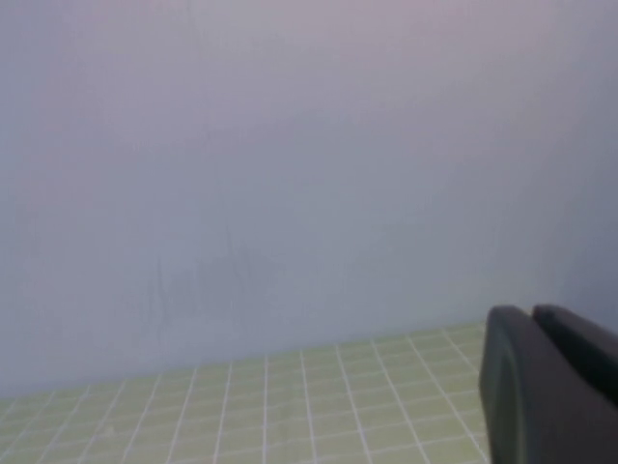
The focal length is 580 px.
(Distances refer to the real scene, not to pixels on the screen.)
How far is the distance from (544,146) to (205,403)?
519mm

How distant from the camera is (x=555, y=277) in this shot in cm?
78.9

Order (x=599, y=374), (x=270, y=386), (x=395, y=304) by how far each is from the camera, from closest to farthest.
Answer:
1. (x=599, y=374)
2. (x=270, y=386)
3. (x=395, y=304)

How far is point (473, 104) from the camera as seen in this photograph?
0.717 metres

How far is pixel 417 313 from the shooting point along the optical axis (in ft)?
2.597

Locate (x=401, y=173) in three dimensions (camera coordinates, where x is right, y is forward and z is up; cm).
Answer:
(11.9, 73.9, 9.0)

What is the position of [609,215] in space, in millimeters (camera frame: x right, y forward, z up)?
(393, 768, 38)

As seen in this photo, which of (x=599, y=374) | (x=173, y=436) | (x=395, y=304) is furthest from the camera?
(x=395, y=304)

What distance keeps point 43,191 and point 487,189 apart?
0.552m

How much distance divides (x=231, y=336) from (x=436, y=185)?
1.102ft

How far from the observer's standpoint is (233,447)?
1.904 feet

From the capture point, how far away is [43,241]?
0.738 meters

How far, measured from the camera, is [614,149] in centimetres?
74.3

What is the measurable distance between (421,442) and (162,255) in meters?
0.397

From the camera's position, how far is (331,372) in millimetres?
712

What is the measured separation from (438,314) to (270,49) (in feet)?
1.327

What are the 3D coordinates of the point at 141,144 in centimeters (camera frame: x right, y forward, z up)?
(-20.0, 70.9, 12.1)

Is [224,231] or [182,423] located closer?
[182,423]

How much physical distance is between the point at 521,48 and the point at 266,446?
535mm

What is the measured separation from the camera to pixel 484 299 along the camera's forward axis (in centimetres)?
79.2

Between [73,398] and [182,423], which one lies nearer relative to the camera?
[182,423]

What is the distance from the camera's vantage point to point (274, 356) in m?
0.790

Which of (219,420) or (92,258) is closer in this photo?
(219,420)
